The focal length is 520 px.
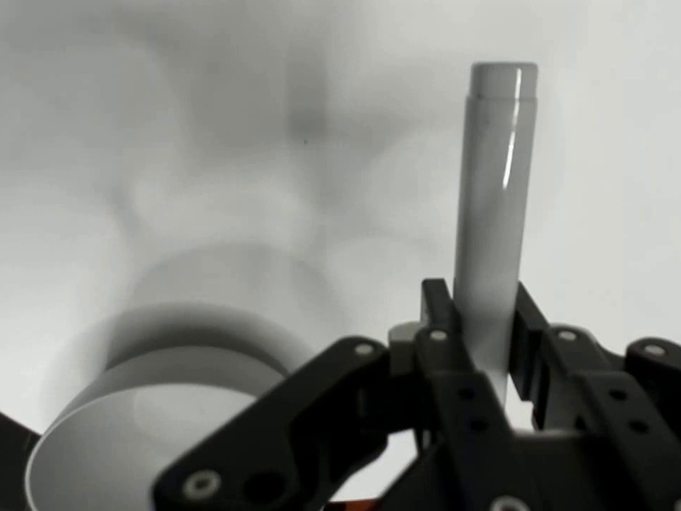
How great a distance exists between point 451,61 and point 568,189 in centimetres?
11.2

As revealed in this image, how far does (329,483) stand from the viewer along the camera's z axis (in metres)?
0.109

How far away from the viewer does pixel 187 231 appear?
30.7 cm

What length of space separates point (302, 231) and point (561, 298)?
190 millimetres

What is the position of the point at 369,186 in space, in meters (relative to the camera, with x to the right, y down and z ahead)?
(0.017, -0.040, 0.303)

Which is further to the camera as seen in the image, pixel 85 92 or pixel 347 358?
pixel 85 92

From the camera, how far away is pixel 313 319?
0.349 m

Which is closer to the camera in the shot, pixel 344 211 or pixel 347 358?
pixel 347 358

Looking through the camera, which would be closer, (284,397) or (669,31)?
(284,397)

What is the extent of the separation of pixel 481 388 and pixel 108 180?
9.88 inches

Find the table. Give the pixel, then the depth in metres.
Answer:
[662, 177], 0.317 metres

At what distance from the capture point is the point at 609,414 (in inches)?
3.49

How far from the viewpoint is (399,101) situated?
10.99 inches

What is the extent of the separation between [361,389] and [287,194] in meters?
0.202

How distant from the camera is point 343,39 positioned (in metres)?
0.262

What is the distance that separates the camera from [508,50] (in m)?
0.270

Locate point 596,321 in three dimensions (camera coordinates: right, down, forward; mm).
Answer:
(189, 48, 372)

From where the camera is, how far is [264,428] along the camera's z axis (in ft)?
0.315
